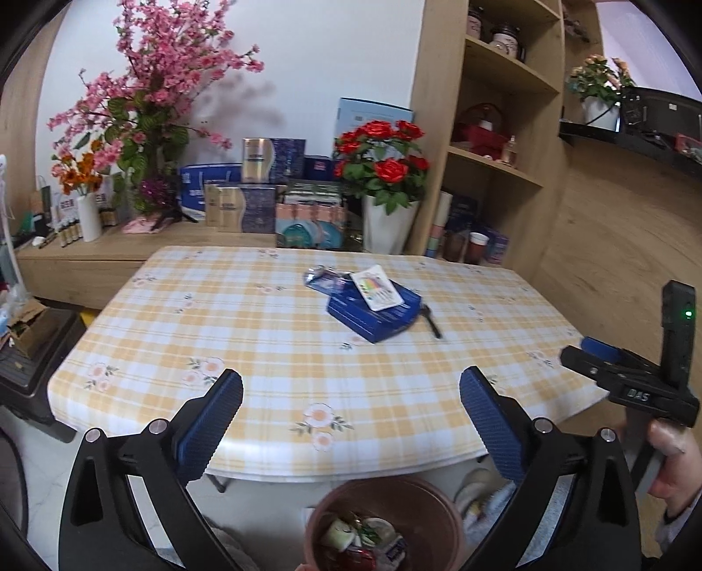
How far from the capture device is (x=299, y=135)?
0.90 m

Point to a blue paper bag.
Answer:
(373, 314)

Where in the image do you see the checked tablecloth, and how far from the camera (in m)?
(263, 333), 0.433 m

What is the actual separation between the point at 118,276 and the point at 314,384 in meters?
0.83

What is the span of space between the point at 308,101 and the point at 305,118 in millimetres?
70

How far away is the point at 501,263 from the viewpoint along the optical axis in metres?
0.96

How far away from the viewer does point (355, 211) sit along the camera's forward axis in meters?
0.97

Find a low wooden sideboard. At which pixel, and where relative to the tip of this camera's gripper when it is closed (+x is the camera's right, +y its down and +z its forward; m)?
(131,250), offset (-0.731, -0.174, 0.551)

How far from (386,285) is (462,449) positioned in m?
0.35

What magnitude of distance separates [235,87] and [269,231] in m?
0.62

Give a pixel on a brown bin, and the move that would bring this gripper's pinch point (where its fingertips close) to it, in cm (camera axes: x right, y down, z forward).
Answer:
[432,514], offset (15.8, 38.3, 23.1)

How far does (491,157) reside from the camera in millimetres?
806

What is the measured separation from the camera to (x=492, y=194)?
1.00 meters

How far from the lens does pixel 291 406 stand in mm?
323

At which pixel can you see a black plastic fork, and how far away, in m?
(432, 324), 0.516 m

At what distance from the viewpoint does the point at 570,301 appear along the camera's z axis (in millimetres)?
709

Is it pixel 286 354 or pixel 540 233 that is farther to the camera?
pixel 540 233

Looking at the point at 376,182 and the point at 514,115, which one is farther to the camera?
the point at 514,115

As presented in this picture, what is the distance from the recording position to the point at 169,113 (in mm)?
655

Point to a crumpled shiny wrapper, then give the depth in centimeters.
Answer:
(321,279), 59.1 centimeters

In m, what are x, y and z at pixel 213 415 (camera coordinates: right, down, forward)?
(-0.047, 0.043, 0.079)

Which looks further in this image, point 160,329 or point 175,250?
point 175,250

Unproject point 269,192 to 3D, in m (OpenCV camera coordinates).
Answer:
(-0.260, -0.325, 0.811)
